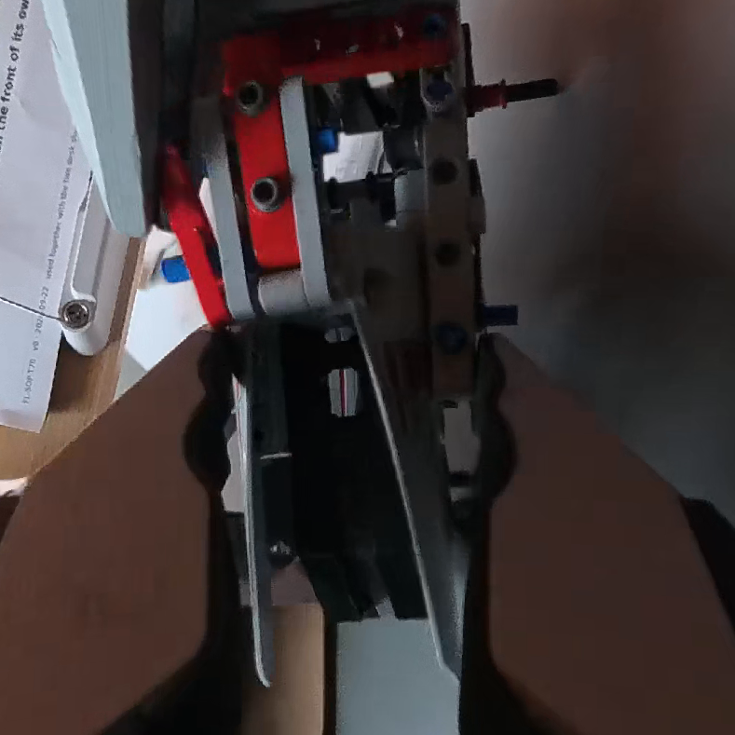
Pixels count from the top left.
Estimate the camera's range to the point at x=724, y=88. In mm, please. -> Approximately 163mm.
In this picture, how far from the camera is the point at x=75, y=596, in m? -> 0.077m or so.
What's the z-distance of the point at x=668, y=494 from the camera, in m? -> Roughly 0.093m.
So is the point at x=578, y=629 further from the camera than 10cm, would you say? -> no
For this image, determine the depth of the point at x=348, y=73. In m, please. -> About 0.140m.
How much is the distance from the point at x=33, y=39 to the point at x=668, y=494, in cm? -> Looks like 31.4cm.
